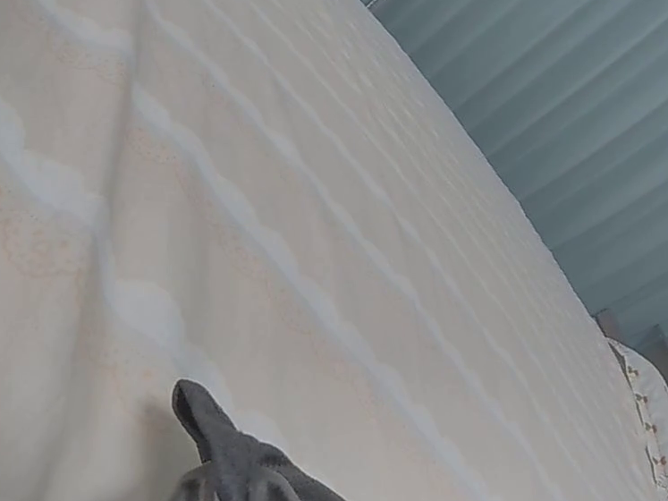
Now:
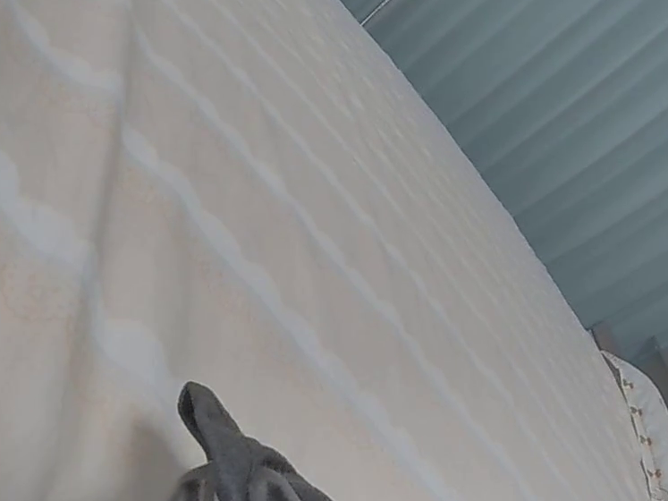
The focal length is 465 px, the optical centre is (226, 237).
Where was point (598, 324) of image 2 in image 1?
[603, 312]
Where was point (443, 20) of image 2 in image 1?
[448, 4]
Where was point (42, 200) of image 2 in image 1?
[49, 154]
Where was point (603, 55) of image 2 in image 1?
[609, 41]
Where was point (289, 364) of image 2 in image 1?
[307, 334]
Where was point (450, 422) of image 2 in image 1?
[467, 400]
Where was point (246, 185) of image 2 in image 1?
[259, 152]
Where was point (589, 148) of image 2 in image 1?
[595, 135]
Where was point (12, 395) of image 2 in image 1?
[16, 356]
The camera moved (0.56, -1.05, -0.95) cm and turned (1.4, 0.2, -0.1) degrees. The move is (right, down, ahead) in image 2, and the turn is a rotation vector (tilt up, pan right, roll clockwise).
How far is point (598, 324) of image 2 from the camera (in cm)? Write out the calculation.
Match in image 1: (603, 312)
Lens distortion: too large to triangulate
Depth ≈ 135.9 cm
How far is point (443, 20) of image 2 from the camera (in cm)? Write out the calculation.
Match in image 1: (448, 4)
Lens distortion: too large to triangulate
Depth ≈ 120.5 cm
